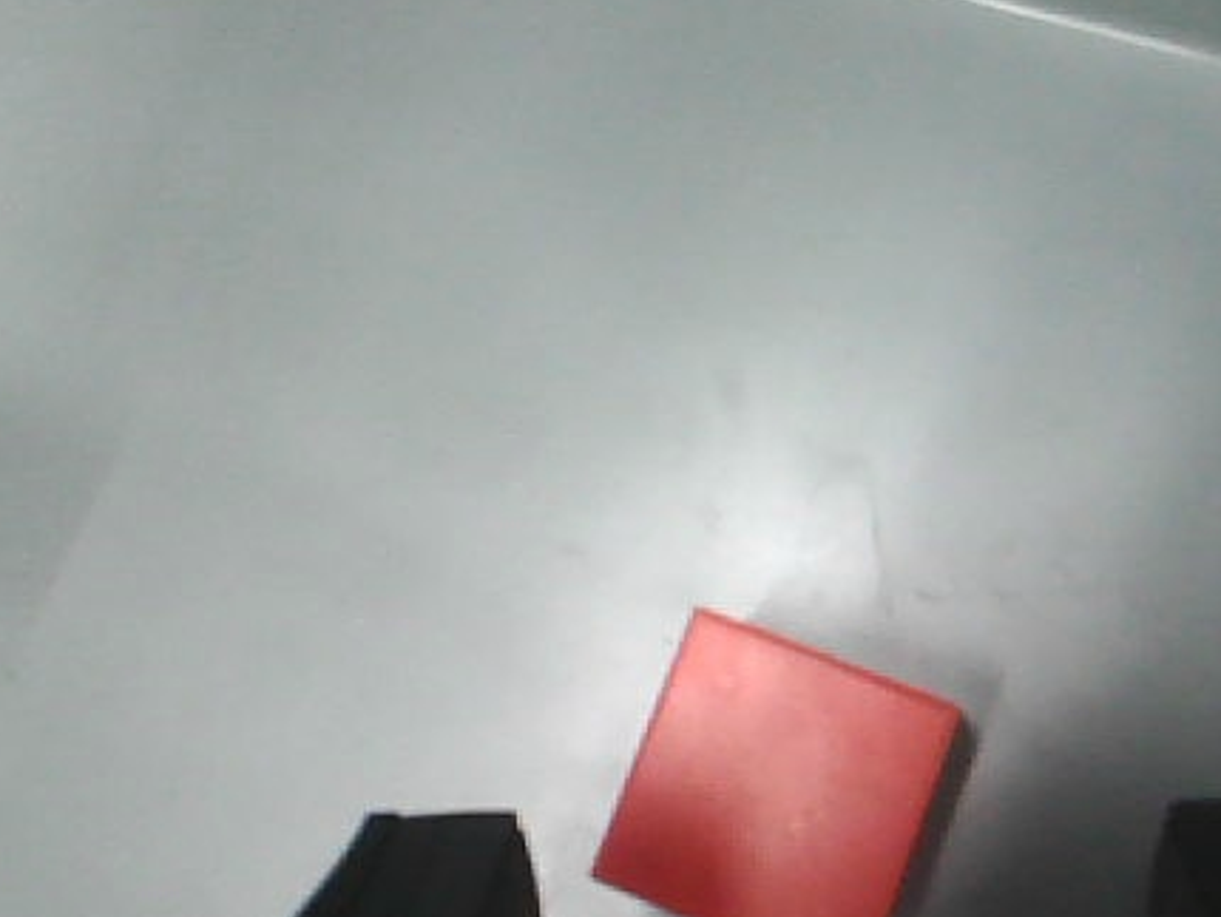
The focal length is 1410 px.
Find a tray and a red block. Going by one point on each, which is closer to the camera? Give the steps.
Tray: at (1097, 319), depth ≈ 20.9 cm
Red block: at (790, 765), depth ≈ 17.0 cm
Compare the depths: 17.0 < 20.9
Closer to the camera: red block
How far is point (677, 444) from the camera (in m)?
0.217
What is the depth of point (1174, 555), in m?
0.203
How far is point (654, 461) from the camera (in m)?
0.217
